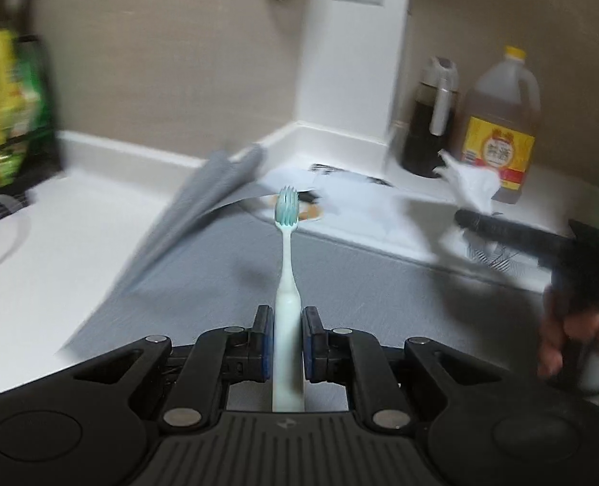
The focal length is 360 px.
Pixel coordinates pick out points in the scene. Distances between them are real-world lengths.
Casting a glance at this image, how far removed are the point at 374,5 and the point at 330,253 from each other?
0.359m

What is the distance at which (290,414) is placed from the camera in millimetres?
62

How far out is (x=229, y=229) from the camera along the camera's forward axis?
35.2cm

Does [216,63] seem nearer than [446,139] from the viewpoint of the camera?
Yes

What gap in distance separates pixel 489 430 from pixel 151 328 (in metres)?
0.223

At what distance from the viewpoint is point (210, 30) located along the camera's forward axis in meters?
0.303

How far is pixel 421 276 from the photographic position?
1.100 ft

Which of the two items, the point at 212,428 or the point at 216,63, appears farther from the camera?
the point at 216,63

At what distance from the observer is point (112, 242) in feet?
1.125

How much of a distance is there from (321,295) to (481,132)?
0.383m

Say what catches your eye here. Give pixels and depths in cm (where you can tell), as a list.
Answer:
- white counter (13, 291): 26.0 cm
- toothbrush (285, 291)
- grey woven mat (300, 272)

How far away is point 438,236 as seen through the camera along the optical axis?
0.392 m

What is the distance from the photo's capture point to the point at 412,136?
0.553 m

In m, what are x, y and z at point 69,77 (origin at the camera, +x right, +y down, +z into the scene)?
(-0.328, -0.234, 0.393)

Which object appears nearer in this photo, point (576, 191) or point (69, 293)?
point (69, 293)

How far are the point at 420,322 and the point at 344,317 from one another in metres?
0.066

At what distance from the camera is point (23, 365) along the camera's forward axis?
0.664 ft

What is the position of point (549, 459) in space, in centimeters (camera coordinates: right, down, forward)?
(4.2, 3.7, 4.1)
